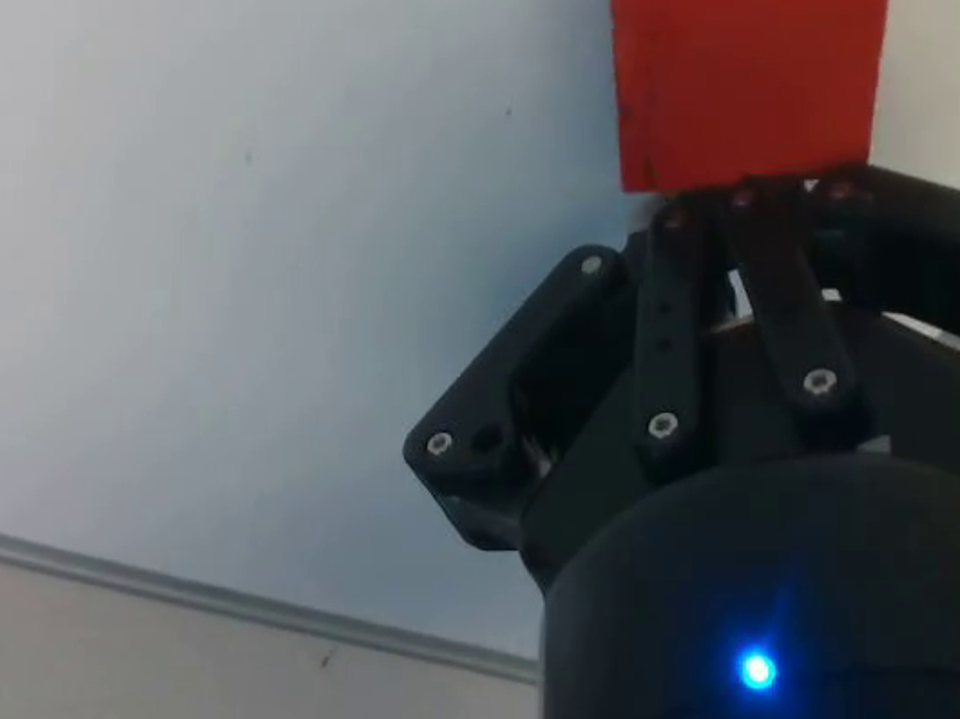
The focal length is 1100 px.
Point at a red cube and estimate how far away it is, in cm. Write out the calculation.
Pixel: (745, 15)
Edge pixels: (613, 24), (884, 24)
Size in pixels = 884 - 613 = 271 px
Physical size ~ 4.4 cm
Distance = focal length * physical size / size in pixels = 1100 * 4.4 / 271 = 17.9 cm
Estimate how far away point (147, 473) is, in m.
0.373
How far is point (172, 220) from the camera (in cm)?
30.1
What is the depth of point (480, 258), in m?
0.312
